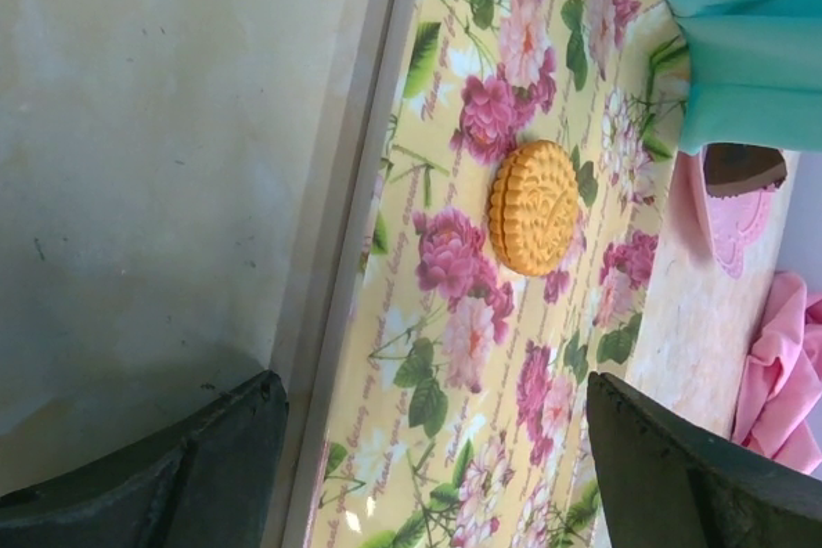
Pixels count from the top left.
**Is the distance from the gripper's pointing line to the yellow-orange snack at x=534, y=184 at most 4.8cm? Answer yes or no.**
Yes.

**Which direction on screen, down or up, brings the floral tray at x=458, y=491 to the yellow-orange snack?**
Up.

